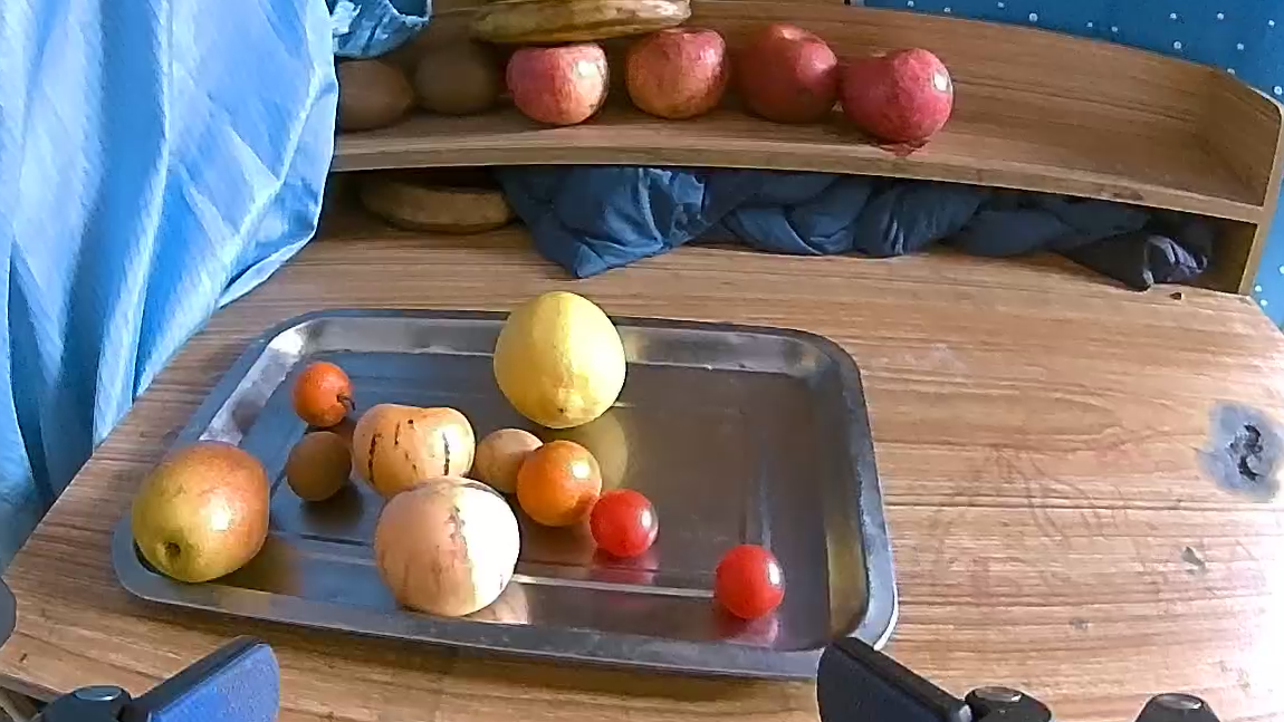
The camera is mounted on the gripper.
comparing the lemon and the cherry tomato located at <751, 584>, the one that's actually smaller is the cherry tomato.
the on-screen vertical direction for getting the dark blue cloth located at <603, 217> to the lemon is down
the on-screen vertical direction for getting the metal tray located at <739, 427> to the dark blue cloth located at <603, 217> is up
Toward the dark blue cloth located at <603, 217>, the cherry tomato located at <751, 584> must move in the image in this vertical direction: up.
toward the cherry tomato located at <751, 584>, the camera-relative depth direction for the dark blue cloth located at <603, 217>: closer
